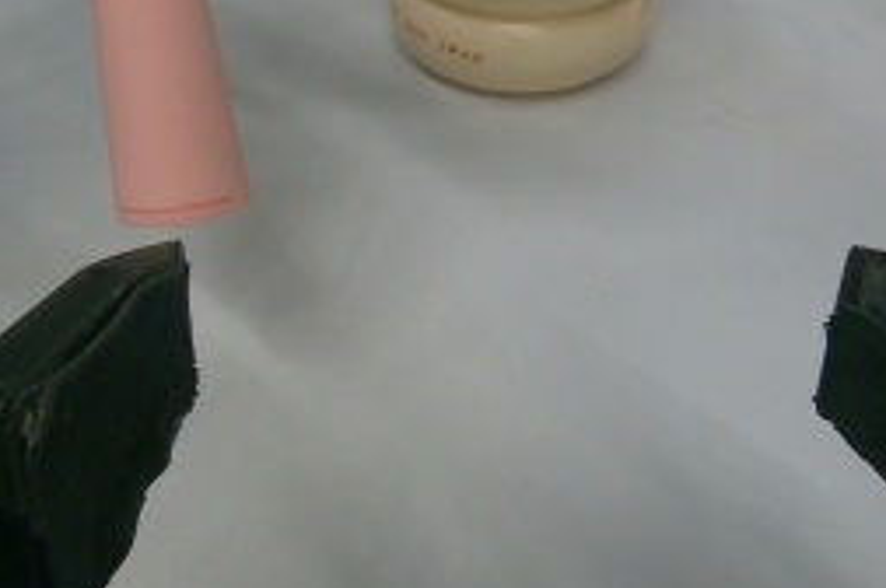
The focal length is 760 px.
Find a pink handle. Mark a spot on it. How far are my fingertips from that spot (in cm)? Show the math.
Where the fingertips would meet: at (490, 288), depth ≈ 11.2 cm
Pink handle: at (180, 183), depth ≈ 15.8 cm
Ahead = object depth − fingertip depth = 15.8 − 11.2 = 4.6 cm
Right of the fingertips ≈ -6.1 cm
Down from the fingertips ≈ -1.9 cm
Total distance = √(ahead² + right² + down²) = √(4.6² + (-6.1)² + (-1.9)²) = 7.9 cm
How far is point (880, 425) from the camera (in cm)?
8.4
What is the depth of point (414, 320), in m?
0.21
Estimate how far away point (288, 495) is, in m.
0.18
